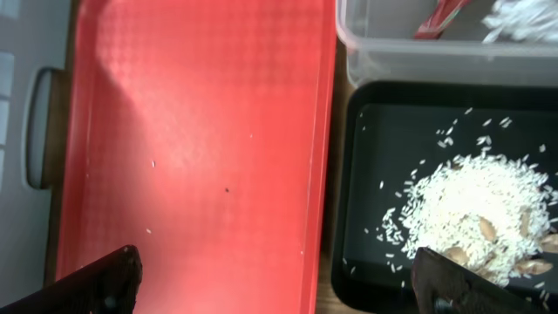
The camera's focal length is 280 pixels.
Q: Range to the point at column 220, row 51?
A: 288 mm
Q: Give me the range from the camera to the point at column 336, row 44.
A: 265 mm
Q: What distance separates the point at column 237, row 28 from the camera?
A: 284 mm
Q: Checking: how far is the point at column 250, row 78 from my camera right now?
A: 281 mm
Q: What depth would a depth sensor at the camera report for the point at column 399, row 138?
A: 253 mm
